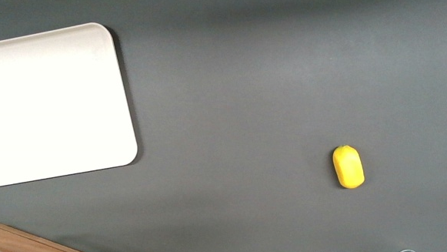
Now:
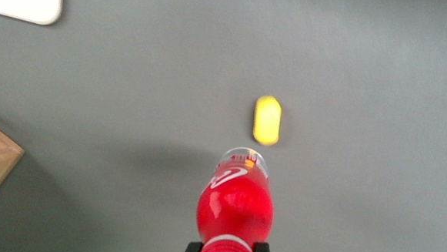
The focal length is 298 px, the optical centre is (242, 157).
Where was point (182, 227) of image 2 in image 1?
out of view
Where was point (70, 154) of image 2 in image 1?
out of view
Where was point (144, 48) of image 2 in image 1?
[216, 148]
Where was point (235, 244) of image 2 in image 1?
moved
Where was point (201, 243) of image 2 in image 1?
on the gripper
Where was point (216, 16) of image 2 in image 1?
[268, 97]
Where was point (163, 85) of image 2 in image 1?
[243, 172]
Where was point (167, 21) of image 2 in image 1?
[228, 119]
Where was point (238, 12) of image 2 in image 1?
[286, 86]
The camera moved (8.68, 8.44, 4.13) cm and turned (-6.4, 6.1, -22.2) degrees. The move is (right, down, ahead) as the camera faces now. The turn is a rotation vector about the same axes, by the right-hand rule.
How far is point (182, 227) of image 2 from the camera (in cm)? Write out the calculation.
In image 1: out of view, so can't triangulate
Estimated depth ≈ 61.2 cm
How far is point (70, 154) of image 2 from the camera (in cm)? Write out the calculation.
In image 1: out of view, so can't triangulate
Estimated depth ≈ 57.4 cm
